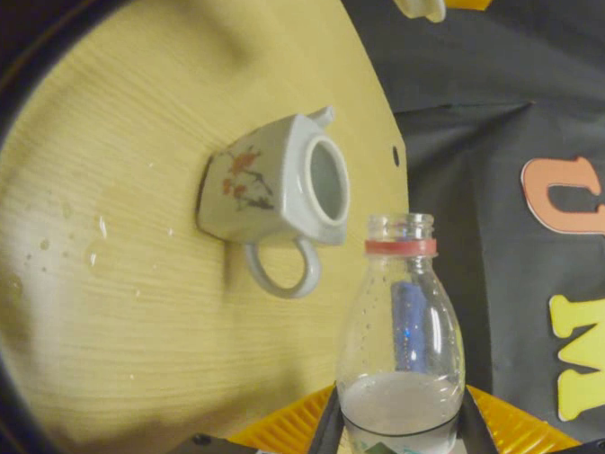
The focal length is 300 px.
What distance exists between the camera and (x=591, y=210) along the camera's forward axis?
1.733ft

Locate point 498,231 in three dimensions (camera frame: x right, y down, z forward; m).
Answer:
(0.513, 0.001, 0.635)

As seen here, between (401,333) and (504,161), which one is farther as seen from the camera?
(504,161)

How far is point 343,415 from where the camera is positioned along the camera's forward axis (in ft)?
0.336

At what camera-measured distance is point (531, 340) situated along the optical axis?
0.452 meters

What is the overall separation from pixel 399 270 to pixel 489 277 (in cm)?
64.6

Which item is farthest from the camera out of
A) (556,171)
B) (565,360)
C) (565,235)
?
(556,171)

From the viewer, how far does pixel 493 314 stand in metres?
0.534

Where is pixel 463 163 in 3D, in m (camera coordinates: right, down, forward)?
(0.494, -0.251, 0.800)

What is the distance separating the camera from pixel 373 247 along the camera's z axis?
11.1 centimetres

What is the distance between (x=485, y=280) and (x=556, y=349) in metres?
0.278

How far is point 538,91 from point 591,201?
1.889ft

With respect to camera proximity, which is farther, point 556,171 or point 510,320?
point 556,171

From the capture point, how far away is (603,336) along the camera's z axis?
34.8 centimetres

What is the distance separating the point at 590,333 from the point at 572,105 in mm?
1078

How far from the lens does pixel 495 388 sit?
0.437m

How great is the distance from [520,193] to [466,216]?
201 millimetres

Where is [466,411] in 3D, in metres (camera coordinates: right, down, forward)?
(0.065, 0.093, 0.086)

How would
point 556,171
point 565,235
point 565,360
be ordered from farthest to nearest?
point 556,171, point 565,235, point 565,360

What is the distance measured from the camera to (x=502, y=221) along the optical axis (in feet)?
2.110

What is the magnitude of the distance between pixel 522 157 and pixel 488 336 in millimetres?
675

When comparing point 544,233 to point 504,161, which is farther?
point 504,161

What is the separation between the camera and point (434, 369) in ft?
0.293
